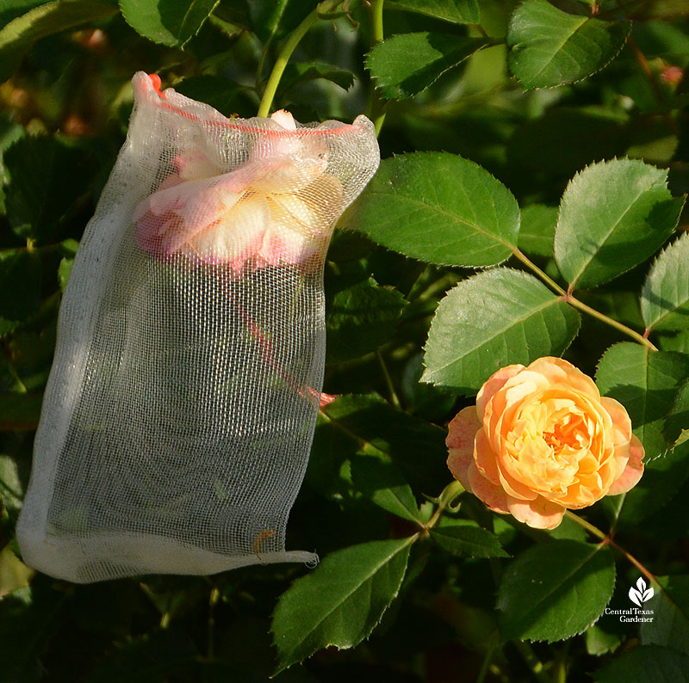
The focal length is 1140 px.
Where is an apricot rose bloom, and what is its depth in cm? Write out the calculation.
Pixel: (543, 443)
Endpoints: (446, 439), (642, 448)
Size in pixels = √((642 − 446)² + (448 − 439)²) = 196 px
Actual size ≈ 5.7 cm
Distance = focal length × actual size / size in pixels = 1140 × 5.7 / 196 = 33.2 cm
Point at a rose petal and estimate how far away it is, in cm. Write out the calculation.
Pixel: (462, 444)
Endpoints: (459, 482), (465, 408)
Size in pixels = √((465 − 459)² + (482 − 408)²) = 74 px
Actual size ≈ 2.3 cm
Distance = focal length × actual size / size in pixels = 1140 × 2.3 / 74 = 35.4 cm
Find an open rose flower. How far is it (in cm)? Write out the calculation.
Pixel: (245, 204)
Endpoints: (137, 233), (338, 181)
Size in pixels = √((338 − 137)² + (233 − 181)²) = 208 px
Actual size ≈ 6.1 cm
Distance = focal length × actual size / size in pixels = 1140 × 6.1 / 208 = 33.4 cm
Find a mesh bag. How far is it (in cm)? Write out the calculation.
Pixel: (189, 345)
Endpoints: (121, 575), (255, 121)
Size in pixels = √((255 − 121)² + (575 − 121)²) = 473 px
Actual size ≈ 14.3 cm
Distance = focal length × actual size / size in pixels = 1140 × 14.3 / 473 = 34.5 cm
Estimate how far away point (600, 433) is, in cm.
32.6
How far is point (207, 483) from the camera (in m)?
0.347
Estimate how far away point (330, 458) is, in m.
0.392
